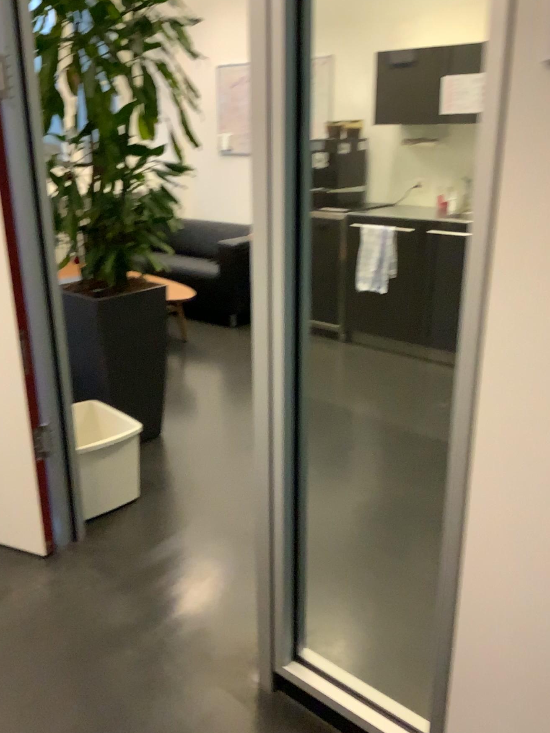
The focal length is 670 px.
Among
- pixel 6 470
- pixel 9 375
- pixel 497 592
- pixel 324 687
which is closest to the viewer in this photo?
pixel 497 592

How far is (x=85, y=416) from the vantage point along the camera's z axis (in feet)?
9.10

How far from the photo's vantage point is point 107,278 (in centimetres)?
281

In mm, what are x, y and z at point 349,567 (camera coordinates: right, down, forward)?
(251, 676, 2286)

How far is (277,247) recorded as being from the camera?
1.38m

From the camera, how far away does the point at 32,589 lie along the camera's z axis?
2.15 metres

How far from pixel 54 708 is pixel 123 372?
1.54 metres

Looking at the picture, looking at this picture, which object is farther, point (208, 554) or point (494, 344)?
point (208, 554)

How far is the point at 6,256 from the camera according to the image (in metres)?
2.03

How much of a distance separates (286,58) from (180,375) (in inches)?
115

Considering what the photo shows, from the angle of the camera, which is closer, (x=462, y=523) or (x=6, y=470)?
(x=462, y=523)

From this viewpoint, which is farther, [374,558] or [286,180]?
[374,558]

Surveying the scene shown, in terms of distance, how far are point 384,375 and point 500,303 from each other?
2911mm

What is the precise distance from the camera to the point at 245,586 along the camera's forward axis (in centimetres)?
217

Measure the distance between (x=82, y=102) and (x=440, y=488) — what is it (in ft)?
6.88

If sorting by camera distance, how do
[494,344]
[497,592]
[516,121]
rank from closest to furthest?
[516,121]
[494,344]
[497,592]

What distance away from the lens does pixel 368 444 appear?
3152 millimetres

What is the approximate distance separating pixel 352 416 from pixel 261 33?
2405 mm

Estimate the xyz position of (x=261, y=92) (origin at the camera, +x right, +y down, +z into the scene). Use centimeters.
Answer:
(-3, -53, 129)

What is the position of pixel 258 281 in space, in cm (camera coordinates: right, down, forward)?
(-4, -19, 147)

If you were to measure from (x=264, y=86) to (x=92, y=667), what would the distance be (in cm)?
155

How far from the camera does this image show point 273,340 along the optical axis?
1467mm

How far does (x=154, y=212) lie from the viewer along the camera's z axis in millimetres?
2774
